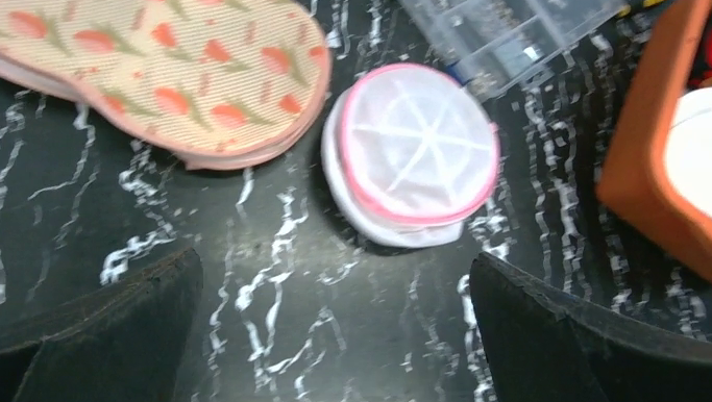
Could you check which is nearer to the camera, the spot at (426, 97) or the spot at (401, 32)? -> the spot at (426, 97)
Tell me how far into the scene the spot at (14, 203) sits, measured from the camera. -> approx. 33.9cm
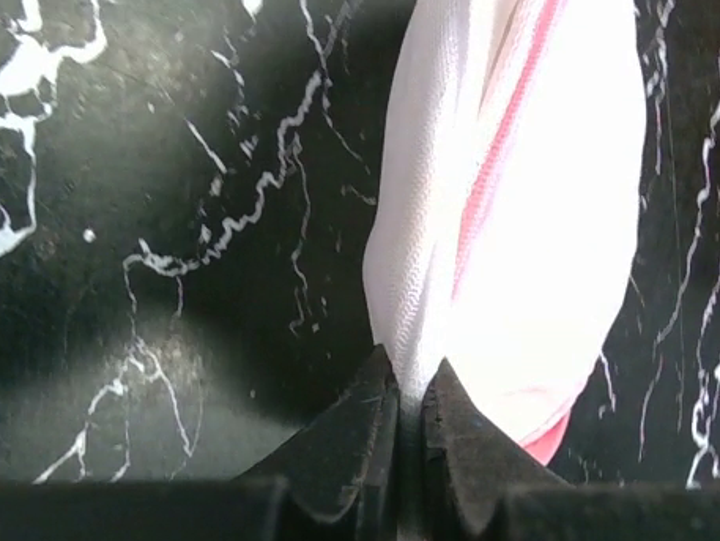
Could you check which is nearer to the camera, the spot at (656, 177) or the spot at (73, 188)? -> the spot at (73, 188)
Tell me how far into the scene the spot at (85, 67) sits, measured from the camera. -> approx. 18.7cm
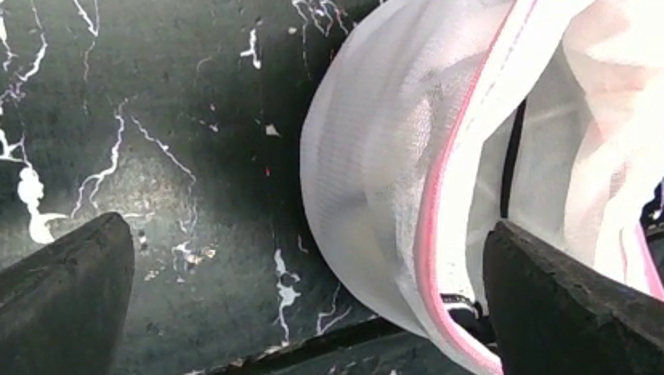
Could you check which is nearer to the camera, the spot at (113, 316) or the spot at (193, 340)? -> the spot at (113, 316)
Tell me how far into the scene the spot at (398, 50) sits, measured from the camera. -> approx. 22.9cm
